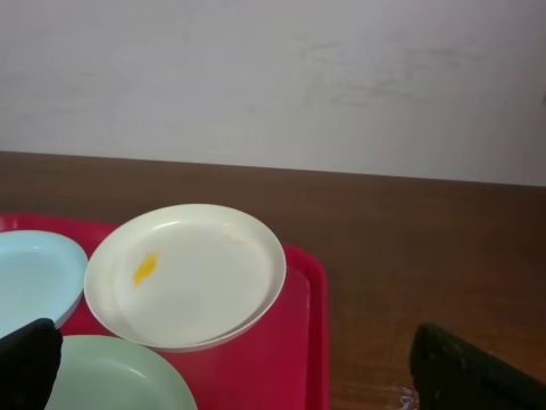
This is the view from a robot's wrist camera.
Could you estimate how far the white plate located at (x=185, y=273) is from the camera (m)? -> About 0.359 metres.
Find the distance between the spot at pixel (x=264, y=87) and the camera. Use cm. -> About 57.8 centimetres.
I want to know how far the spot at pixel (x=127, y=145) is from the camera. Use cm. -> About 63.4 centimetres.
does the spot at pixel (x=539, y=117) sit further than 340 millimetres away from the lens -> Yes.
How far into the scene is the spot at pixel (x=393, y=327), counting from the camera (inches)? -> About 13.4 inches.
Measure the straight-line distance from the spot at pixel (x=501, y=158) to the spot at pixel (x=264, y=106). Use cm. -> About 38.6 centimetres.
